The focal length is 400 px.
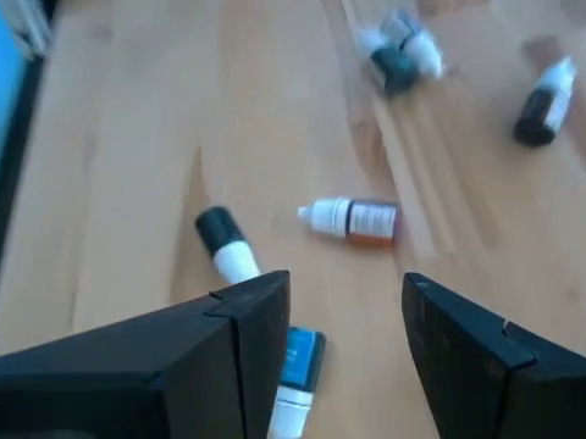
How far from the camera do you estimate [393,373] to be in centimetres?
16.2

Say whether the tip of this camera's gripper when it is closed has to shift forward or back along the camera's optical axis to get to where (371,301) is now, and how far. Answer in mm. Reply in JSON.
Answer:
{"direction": "forward", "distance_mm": 69}

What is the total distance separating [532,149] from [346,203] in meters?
0.098

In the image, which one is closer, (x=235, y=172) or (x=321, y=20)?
(x=235, y=172)

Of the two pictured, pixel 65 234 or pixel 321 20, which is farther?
pixel 321 20

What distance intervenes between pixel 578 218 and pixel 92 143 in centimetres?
28.3

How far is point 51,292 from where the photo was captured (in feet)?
0.732

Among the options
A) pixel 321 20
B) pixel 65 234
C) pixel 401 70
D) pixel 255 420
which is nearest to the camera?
pixel 255 420

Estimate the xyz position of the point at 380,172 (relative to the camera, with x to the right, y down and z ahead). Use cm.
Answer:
(4.6, -2.5, 20.5)

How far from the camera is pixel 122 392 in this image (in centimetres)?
3.6

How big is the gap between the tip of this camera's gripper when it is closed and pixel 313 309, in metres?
0.078

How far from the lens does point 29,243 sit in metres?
0.243

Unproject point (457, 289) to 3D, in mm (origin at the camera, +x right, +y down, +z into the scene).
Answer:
(73, 31, 170)

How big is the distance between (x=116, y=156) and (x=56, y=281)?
0.271 ft

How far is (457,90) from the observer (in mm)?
216

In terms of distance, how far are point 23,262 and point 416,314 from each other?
0.772 ft

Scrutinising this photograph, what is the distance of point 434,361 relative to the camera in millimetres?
83

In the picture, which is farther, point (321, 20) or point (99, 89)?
point (99, 89)

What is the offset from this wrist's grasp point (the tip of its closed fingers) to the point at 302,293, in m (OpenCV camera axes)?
(-0.012, 0.016, 0.079)

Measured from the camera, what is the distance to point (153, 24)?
0.309 metres

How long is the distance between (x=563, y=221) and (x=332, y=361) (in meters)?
0.121

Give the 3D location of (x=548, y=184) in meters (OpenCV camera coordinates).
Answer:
(0.121, -0.017, 0.180)

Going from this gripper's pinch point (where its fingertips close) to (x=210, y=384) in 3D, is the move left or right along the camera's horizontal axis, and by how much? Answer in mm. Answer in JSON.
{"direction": "left", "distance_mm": 27}

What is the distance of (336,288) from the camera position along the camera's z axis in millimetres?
184

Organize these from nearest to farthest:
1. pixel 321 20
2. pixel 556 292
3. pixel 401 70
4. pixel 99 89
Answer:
pixel 556 292
pixel 401 70
pixel 321 20
pixel 99 89

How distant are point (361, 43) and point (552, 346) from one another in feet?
0.747

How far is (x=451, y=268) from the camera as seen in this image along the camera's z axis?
0.574ft
